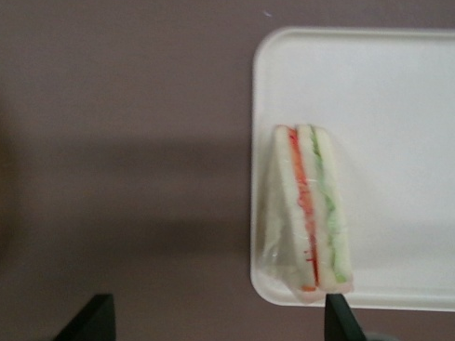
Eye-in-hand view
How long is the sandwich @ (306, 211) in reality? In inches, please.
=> close to 6.0 in
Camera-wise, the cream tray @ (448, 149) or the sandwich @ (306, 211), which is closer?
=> Should be the sandwich.
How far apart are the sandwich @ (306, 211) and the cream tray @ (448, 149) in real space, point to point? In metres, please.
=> They're about 0.152 m apart.
